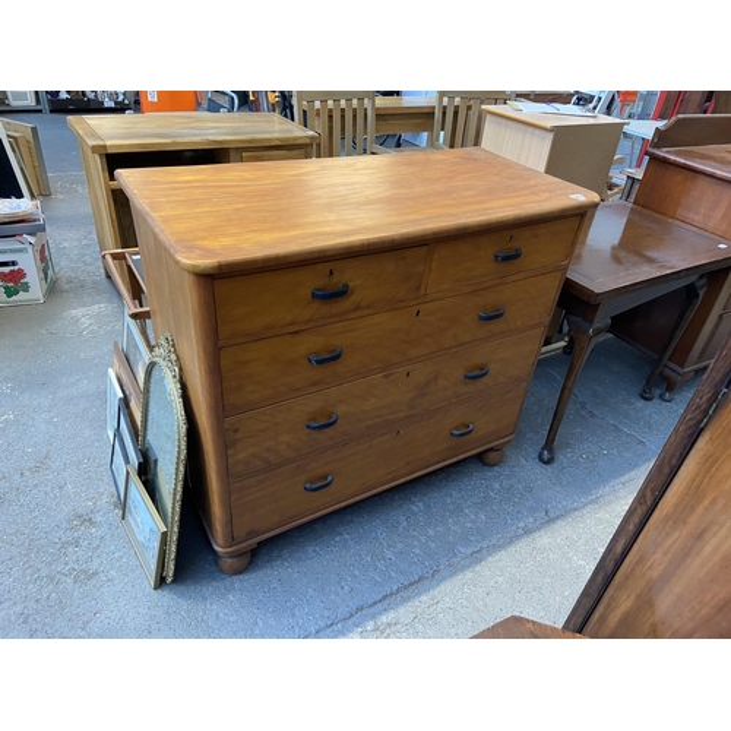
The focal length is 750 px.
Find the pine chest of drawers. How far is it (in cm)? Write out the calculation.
Position in the image: (345, 319)
Opposite edges: (187, 398), (595, 196)
Size in pixels = √((595 - 187)² + (398 - 196)²) = 455 px
Real size ≈ 115.4 cm
Depth = focal length · real size / size in pixels = 750 · 115.4 / 455 = 190.2 cm
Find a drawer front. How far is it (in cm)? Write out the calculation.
Position in the image: (376, 342)
Opposite edges: (224, 383), (557, 290)
Size in pixels = √((557 - 224)² + (383 - 290)²) = 346 px
Real size ≈ 87.3 cm
Depth = focal length · real size / size in pixels = 750 · 87.3 / 346 = 189.2 cm
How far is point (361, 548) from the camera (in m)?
2.227
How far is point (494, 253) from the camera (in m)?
1.951
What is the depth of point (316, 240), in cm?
165.9
